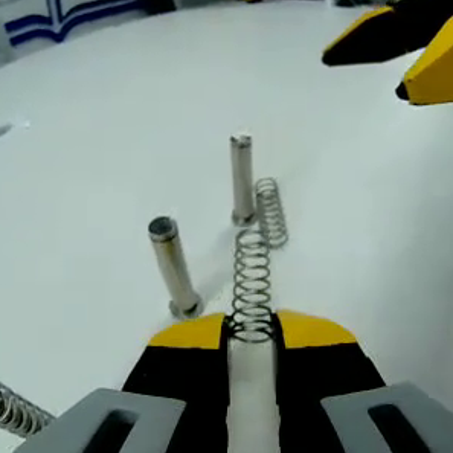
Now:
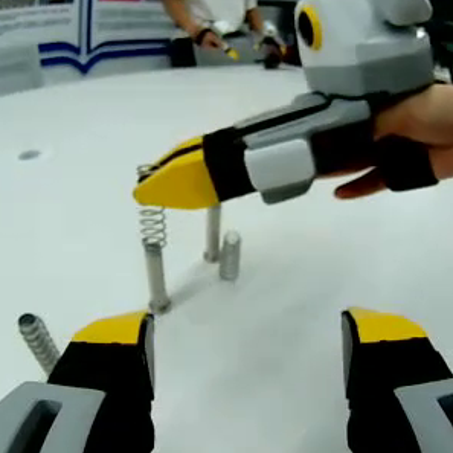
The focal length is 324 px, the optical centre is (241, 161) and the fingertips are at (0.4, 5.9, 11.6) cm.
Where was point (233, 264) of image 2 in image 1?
[277, 220]
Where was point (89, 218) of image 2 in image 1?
[74, 194]
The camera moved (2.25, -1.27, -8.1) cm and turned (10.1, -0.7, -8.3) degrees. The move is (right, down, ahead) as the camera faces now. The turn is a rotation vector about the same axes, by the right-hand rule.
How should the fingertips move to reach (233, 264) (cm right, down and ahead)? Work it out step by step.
In image 1: (277, 220)
Lens distortion: small
Without the rotation = (277, 220) rotated by (-10.1, 0.7, 8.3) degrees = (269, 287)
Shift in x = 269 − 233 = 36 px
Pixels from centre = 269 − 241 = 28 px
Depth = (focal length × move right − pixels from centre × move ahead) / shift = (324 × 2.25 − 28 × (-8.1)) / 36 = (729 − (-226.8)) / 36 = 955.8 / 36 = 26.5 cm
Right of the camera ≈ -0.6 cm
Down from the camera ≈ 8.8 cm
Offset = (right, down, depth) − fingertips = (-0.6, 8.8, 26.5) − (0.4, 5.9, 11.6) = (-1.0, 2.9, 14.9) cm
Would closing now pinch that exact spot? no
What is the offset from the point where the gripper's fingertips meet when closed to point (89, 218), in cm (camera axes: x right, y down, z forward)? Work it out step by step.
In image 1: (74, 194)
Lens distortion: large, but it mostly cancels out here
Without the rotation = (74, 194) rotated by (-10.1, 0.7, 8.3) degrees = (67, 228)
Shift in x = 67 − 89 = -22 px
Pixels from centre = 67 − 241 = -174 px
Depth = (focal length × move right − pixels from centre × move ahead) / shift = (324 × 2.25 − (-174) × (-8.1)) / (-22) = (729 − 1409.4) / (-22) = -680.4 / (-22) = 30.9 cm
Right of the camera ≈ -15.9 cm
Down from the camera ≈ 6.0 cm
Offset = (right, down, depth) − fingertips = (-15.9, 6.0, 30.9) − (0.4, 5.9, 11.6) = (-16.3, 0.1, 19.3) cm
Would closing now pinch that exact spot? no
